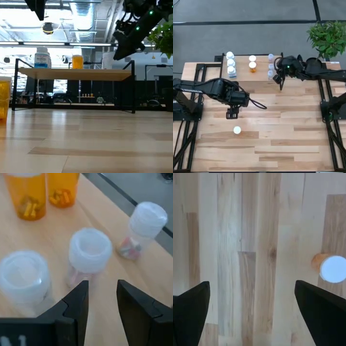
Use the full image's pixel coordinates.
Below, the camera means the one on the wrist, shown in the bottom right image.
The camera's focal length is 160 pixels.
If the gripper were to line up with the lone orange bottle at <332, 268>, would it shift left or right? right
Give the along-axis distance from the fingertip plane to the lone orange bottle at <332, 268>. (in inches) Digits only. 5.1
